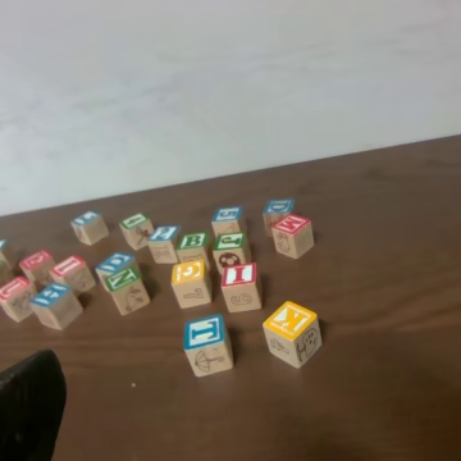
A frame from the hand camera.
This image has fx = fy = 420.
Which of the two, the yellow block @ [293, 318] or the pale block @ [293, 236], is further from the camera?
The pale block
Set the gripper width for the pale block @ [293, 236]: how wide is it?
4.0cm
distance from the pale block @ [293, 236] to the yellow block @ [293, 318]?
11.5cm
